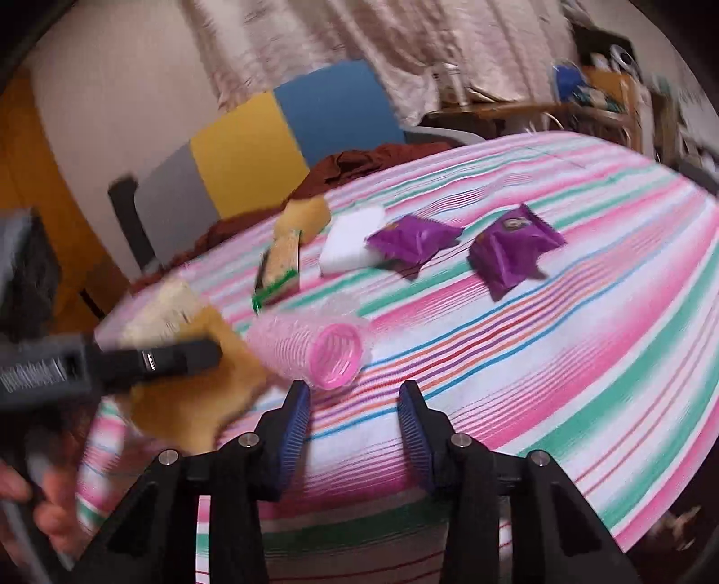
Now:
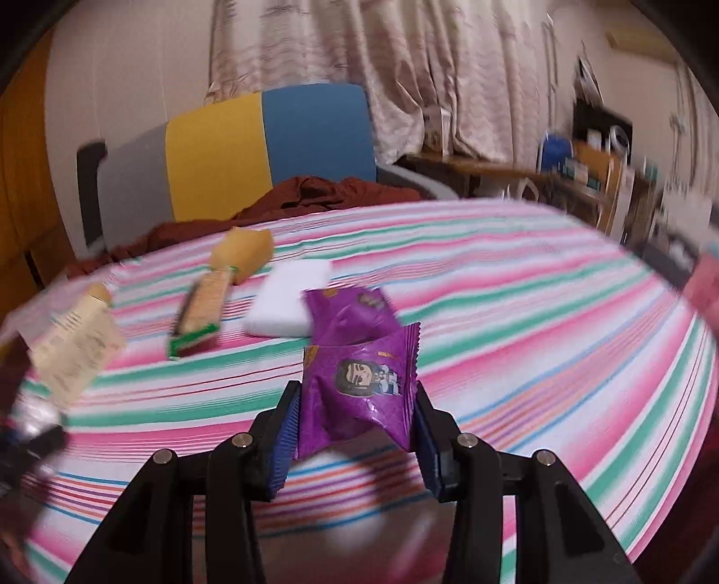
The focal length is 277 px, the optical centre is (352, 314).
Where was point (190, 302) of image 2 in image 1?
[266, 264]
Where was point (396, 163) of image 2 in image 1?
[420, 124]
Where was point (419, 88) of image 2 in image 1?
[419, 49]
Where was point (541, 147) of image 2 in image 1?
[553, 80]
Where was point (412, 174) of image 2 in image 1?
[439, 130]
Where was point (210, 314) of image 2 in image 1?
[289, 262]
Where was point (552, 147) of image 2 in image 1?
[563, 78]
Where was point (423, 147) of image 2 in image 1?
[441, 103]
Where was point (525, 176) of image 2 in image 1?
[544, 110]
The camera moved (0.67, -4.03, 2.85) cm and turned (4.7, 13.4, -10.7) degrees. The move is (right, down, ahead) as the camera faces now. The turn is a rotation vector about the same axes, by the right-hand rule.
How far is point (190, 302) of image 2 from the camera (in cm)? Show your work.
In image 1: (266, 264)
Lens distortion: too large to triangulate
Depth ~ 21.3 cm
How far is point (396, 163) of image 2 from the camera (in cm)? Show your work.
In image 1: (420, 124)
Lens distortion: too large to triangulate
Depth ~ 104.8 cm
